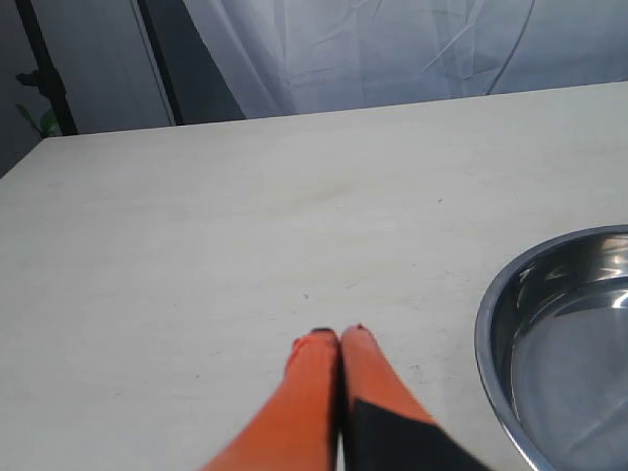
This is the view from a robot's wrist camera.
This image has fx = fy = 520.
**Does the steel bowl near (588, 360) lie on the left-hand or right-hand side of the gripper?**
right

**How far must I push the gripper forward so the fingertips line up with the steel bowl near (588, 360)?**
Estimated 17.8 cm.

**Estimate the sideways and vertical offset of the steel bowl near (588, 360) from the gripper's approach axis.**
It's 15.8 cm to the right and 12.0 cm down in the gripper's frame.

